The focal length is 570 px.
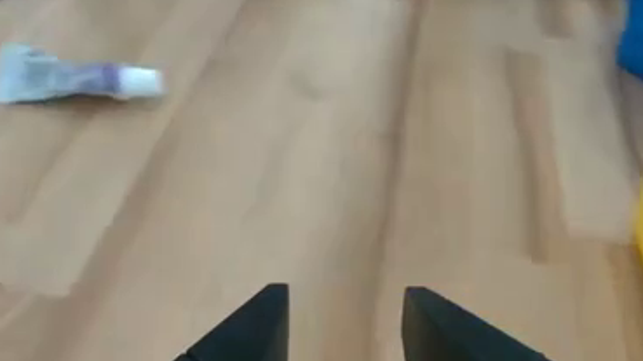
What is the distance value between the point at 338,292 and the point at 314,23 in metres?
0.24

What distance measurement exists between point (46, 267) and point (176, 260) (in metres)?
0.06

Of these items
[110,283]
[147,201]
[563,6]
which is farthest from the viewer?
[563,6]

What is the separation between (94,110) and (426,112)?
0.670 feet

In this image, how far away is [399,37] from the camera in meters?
0.43

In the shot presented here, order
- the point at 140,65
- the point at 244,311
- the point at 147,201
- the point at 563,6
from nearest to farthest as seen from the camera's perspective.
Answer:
the point at 244,311, the point at 147,201, the point at 140,65, the point at 563,6

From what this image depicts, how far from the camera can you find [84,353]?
22.8cm

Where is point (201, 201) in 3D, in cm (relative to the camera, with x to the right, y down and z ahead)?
(-6.3, 1.1, 29.4)

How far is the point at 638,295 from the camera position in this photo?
10.84 inches

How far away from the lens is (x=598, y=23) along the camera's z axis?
46.5 cm

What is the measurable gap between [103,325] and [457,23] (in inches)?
13.46

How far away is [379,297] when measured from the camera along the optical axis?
0.858 feet

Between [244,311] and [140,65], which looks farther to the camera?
[140,65]

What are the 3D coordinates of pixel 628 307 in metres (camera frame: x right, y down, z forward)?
(0.146, 0.061, 0.270)

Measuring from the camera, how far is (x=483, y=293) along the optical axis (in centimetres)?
26.9

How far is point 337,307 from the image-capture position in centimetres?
25.6

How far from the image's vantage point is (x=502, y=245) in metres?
0.29

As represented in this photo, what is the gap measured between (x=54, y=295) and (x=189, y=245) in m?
0.06

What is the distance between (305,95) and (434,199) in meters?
0.11

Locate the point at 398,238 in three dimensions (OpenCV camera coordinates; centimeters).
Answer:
(3.8, 2.9, 28.8)

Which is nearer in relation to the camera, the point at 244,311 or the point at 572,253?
the point at 244,311

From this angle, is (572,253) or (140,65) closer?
(572,253)

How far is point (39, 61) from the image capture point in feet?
1.09
